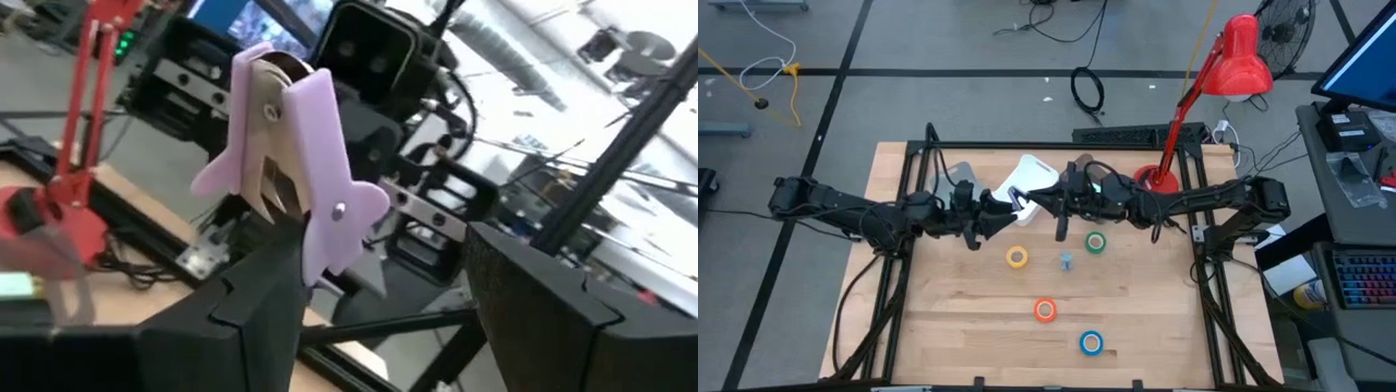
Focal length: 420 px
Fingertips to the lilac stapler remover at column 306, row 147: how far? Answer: 4.1 cm
